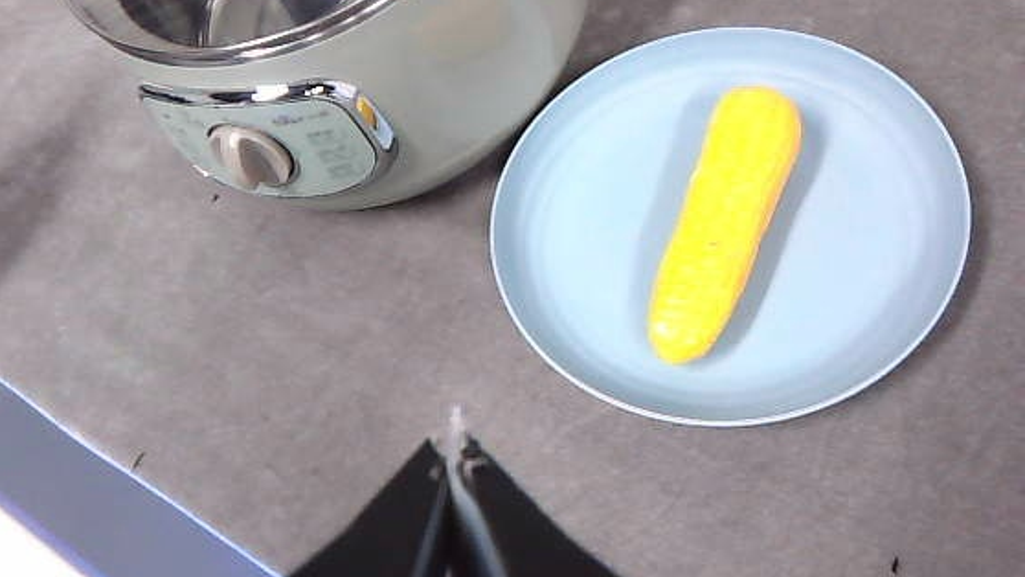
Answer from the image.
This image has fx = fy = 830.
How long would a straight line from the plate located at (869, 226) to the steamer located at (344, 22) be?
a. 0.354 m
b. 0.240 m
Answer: b.
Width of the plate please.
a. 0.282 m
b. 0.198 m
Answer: b.
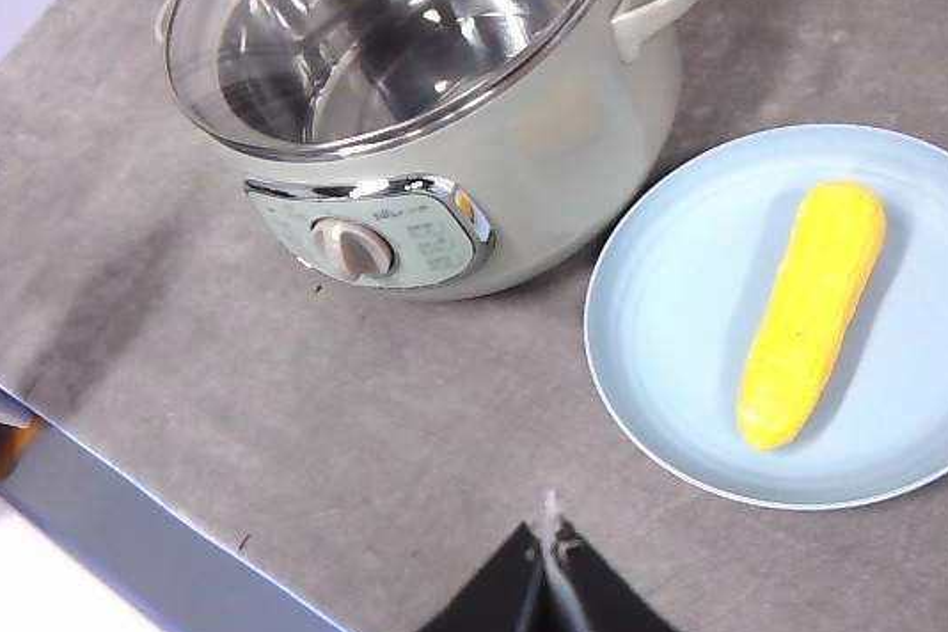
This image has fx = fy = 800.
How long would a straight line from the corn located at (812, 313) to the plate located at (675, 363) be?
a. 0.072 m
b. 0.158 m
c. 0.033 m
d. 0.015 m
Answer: a.
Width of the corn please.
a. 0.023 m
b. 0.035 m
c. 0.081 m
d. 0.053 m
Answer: b.
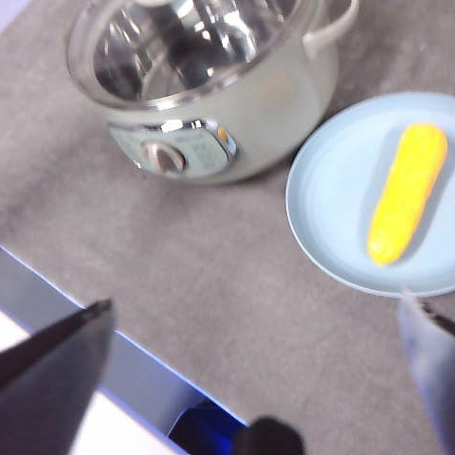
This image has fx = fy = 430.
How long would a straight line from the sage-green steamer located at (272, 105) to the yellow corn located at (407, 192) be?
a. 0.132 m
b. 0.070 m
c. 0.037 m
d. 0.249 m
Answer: a.
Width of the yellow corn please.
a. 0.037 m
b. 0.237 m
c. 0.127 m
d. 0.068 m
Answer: a.
